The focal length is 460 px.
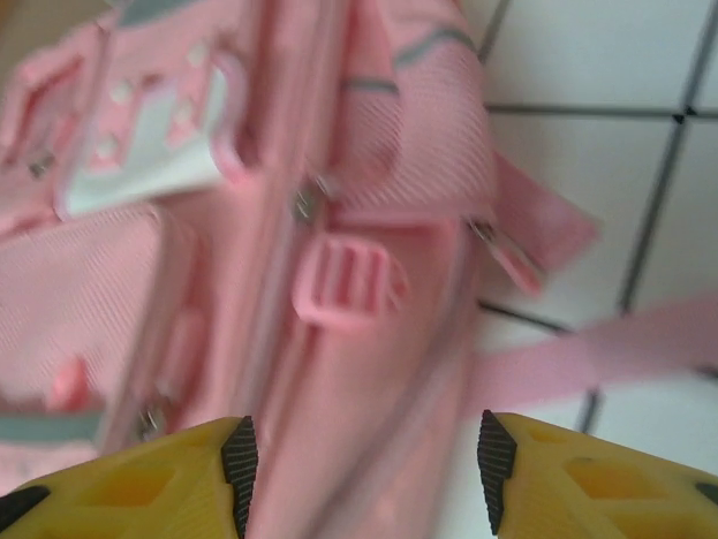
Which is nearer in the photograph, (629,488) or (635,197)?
(629,488)

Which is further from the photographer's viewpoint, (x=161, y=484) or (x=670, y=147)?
(x=670, y=147)

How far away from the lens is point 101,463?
0.07 m

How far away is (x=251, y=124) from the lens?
0.20 metres

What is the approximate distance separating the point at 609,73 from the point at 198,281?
0.20 metres

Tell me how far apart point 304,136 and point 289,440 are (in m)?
0.12

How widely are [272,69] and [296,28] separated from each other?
0.03m

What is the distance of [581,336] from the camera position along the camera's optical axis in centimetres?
17.6

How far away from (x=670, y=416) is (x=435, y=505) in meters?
0.09

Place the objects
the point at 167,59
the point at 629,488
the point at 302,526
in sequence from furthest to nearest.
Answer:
the point at 167,59 > the point at 302,526 > the point at 629,488

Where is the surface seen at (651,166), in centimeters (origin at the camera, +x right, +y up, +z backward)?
(11.9, 4.2, -18.4)

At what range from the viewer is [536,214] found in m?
0.20

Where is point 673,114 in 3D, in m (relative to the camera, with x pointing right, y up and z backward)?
(0.130, 0.064, -0.187)

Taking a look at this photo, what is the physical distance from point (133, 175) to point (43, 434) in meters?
0.12

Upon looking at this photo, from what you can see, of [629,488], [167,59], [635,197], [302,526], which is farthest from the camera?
[167,59]

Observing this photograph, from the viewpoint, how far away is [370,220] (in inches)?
6.95

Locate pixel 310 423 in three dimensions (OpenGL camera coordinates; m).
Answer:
(-0.016, -0.050, -0.147)

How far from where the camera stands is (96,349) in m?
0.16

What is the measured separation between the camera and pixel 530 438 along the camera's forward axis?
7.7cm

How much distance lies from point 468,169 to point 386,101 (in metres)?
0.06

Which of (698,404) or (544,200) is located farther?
(544,200)

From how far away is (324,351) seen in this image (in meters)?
0.15

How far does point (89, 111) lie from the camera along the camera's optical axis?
0.26 metres
